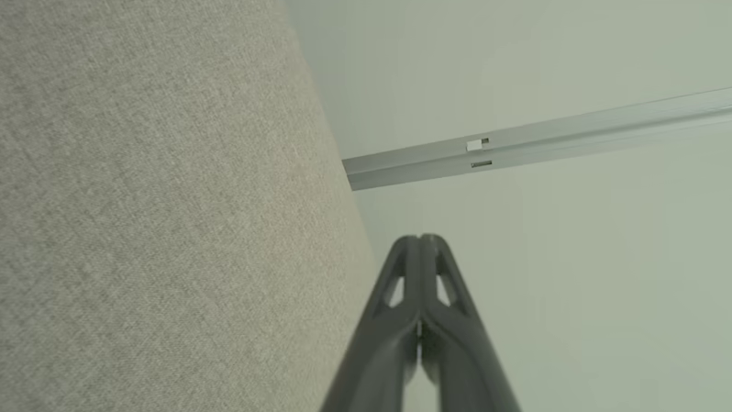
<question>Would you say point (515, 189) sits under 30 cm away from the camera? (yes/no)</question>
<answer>no</answer>
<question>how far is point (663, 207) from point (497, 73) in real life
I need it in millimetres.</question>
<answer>341 mm</answer>
